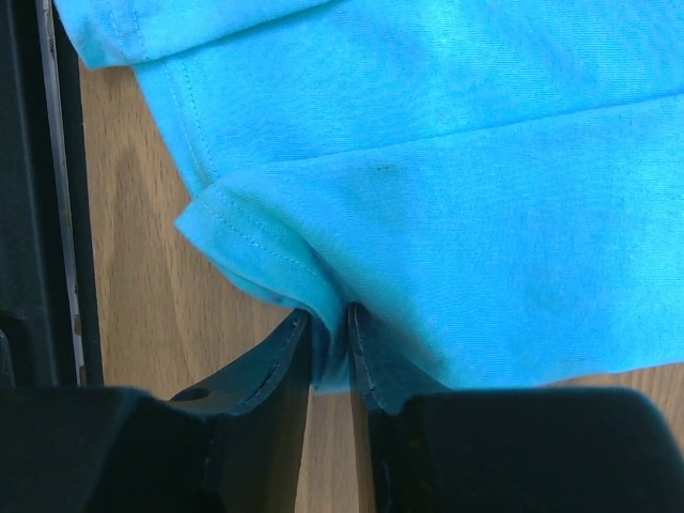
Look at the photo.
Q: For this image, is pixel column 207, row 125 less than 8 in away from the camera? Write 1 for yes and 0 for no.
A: 1
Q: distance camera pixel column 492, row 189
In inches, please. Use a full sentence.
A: The camera sees pixel column 492, row 189 at a depth of 5.2 in.
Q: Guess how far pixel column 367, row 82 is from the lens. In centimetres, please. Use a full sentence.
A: The distance between the lens and pixel column 367, row 82 is 12.7 cm.
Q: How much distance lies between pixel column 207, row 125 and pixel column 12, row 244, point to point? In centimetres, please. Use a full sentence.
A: The 3D distance between pixel column 207, row 125 and pixel column 12, row 244 comes to 9.1 cm.
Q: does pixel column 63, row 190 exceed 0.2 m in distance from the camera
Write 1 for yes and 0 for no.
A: 0
